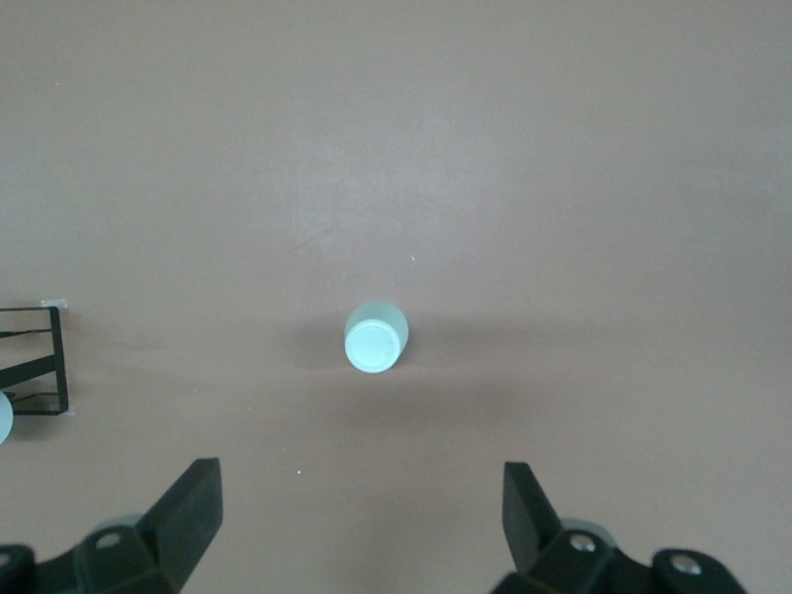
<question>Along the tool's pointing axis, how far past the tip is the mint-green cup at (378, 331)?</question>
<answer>about 32.4 centimeters</answer>
